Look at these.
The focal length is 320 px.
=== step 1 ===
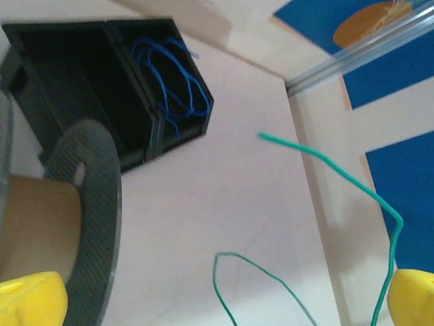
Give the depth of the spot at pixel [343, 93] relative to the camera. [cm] Looks like 81 cm.
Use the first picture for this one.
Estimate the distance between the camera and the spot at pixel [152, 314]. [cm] It's roughly 40 cm from the lens.
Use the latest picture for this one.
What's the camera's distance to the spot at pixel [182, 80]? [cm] The spot at pixel [182, 80] sits about 50 cm away.
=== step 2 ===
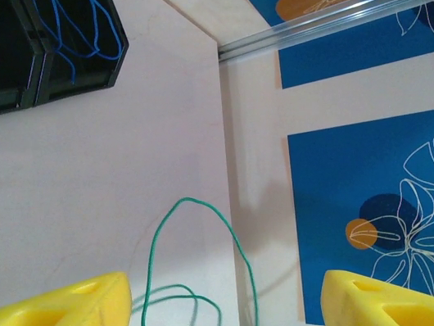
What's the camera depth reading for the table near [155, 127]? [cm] It's 54 cm away.
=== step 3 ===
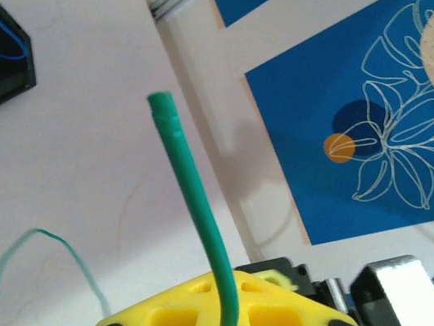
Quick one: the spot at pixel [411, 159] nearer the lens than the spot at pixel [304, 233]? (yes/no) Yes.
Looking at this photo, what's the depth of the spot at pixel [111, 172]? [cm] Roughly 50 cm from the viewpoint.
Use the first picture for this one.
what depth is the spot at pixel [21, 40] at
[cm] Around 32 cm.
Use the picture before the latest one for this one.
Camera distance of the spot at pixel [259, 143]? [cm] The depth is 78 cm.
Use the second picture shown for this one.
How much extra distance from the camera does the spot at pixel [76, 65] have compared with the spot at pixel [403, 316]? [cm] My estimate is 30 cm.
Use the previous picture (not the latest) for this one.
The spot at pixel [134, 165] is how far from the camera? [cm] That's 48 cm.
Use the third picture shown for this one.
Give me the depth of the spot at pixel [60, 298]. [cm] Maybe 39 cm.
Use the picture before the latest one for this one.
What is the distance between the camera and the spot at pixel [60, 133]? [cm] Maybe 38 cm.
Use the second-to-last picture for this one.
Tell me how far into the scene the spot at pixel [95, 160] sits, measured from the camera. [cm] Maybe 42 cm.
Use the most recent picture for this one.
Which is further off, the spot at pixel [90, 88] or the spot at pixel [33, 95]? Farther: the spot at pixel [90, 88]
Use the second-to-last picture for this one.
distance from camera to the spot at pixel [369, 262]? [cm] The camera is 64 cm from the spot at pixel [369, 262].
